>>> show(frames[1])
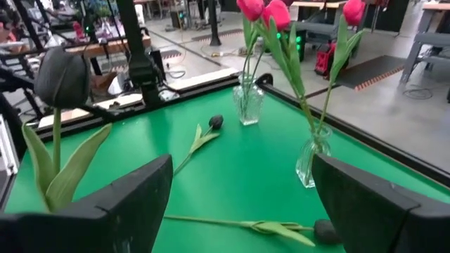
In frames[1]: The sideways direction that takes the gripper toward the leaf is left.
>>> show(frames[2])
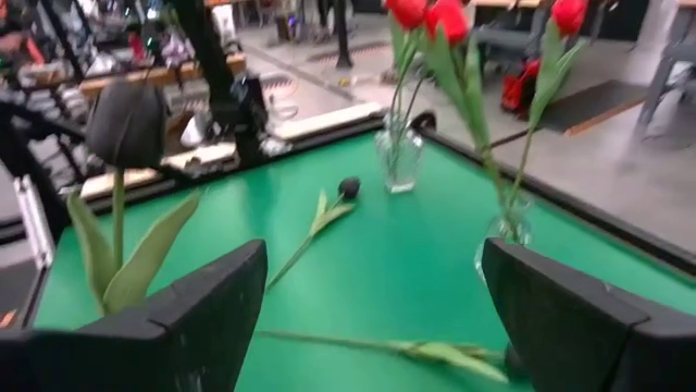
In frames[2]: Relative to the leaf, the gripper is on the right.
